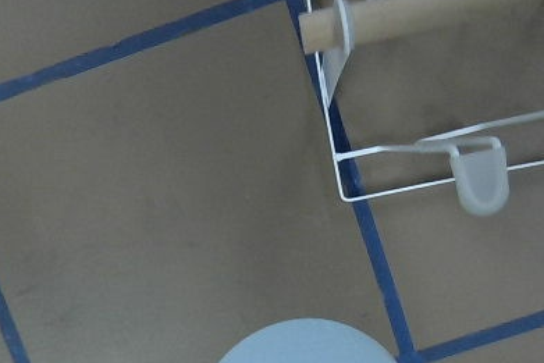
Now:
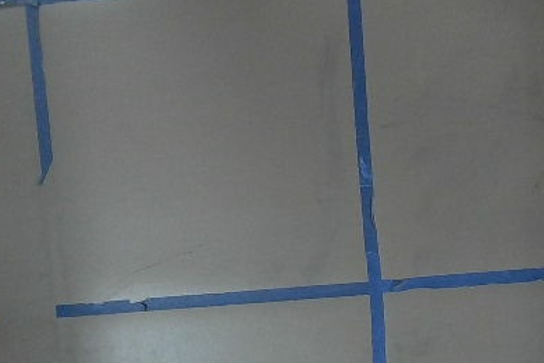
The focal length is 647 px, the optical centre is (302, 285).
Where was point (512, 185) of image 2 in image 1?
[182, 325]
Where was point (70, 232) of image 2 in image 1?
out of view
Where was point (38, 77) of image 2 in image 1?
out of view
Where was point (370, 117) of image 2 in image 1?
[2, 286]
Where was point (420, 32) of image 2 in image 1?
[28, 179]
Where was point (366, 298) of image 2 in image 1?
out of view
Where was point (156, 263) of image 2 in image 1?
out of view
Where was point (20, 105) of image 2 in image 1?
out of view
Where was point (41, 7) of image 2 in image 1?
out of view
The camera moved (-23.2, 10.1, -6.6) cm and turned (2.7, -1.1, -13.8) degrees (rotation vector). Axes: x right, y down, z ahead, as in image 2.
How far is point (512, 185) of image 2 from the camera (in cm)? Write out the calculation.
In image 1: (182, 325)
Lens distortion: small
Corrected for the turn = (182, 325) rotated by (-2.7, 1.1, 13.8) degrees = (185, 327)
Disparity in x = 185 - 512 = -327 px
Pixels from centre = 185 - 302 = -117 px
Depth = (focal length * move right - pixels from centre * move ahead) / disparity = (647 * (-23.2) - (-117) * (-6.6)) / (-327) = (-15010.4 - 772.2) / (-327) = -15782.6 / (-327) = 48.3 cm
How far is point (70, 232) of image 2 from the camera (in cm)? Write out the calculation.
In image 1: out of view, so can't triangulate
Depth ≈ 50.4 cm
